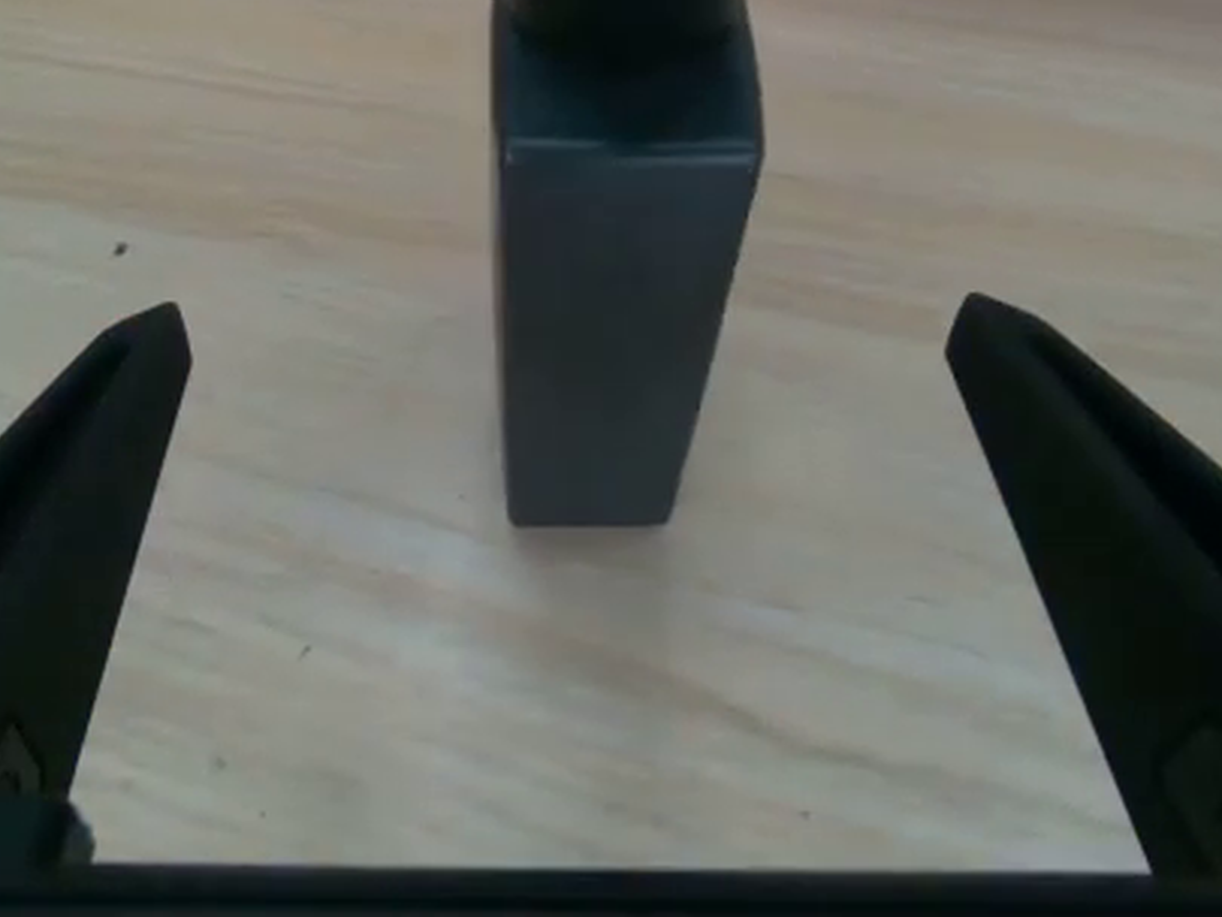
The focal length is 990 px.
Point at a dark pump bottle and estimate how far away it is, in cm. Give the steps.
Location: (623, 46)
Edges: (497, 176), (757, 179)
Size in pixels = sqrt((757 - 497)**2 + (179 - 176)**2) = 260 px
Actual size ~ 3.2 cm
Depth = focal length * actual size / size in pixels = 990 * 3.2 / 260 = 12.2 cm
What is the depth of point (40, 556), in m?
0.081
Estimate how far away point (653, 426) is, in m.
0.167
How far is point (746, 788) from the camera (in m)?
0.173
